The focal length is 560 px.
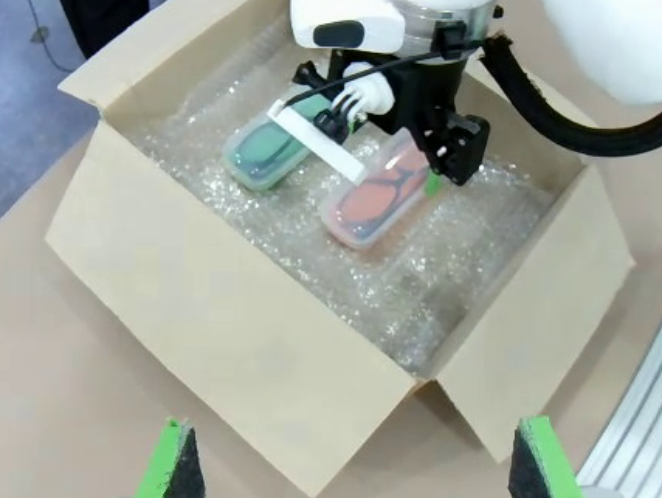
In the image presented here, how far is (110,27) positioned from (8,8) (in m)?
1.076

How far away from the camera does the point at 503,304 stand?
0.399 meters

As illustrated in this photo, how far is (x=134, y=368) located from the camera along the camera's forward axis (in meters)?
0.473

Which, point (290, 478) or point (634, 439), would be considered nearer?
point (290, 478)

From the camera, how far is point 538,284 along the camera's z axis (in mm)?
420

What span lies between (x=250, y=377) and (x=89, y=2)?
1069 mm

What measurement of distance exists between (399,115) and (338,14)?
9.6 cm

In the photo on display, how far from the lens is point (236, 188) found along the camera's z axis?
527 millimetres

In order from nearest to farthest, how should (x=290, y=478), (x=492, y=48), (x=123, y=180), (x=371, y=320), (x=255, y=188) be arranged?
1. (x=492, y=48)
2. (x=290, y=478)
3. (x=123, y=180)
4. (x=371, y=320)
5. (x=255, y=188)

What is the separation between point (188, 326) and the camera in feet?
1.426

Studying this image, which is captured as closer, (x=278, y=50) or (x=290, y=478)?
(x=290, y=478)

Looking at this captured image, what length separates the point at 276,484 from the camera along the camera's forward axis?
441 millimetres

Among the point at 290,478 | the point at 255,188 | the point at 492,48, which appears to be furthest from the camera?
the point at 255,188

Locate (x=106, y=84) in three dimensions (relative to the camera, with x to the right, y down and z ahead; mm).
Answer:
(-210, -156, 486)

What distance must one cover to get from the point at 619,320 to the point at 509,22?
0.394m

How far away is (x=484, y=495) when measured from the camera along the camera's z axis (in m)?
0.443

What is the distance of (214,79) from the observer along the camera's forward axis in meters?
0.564

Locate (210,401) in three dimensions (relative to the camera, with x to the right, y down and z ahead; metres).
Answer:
(-0.097, 0.121, 0.433)

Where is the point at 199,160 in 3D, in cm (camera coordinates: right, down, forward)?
(-13.0, -8.8, 54.1)

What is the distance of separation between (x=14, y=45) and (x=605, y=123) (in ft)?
6.469

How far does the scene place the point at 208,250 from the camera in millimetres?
425

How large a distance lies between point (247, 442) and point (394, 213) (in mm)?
247

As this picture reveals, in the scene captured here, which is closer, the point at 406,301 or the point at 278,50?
the point at 406,301
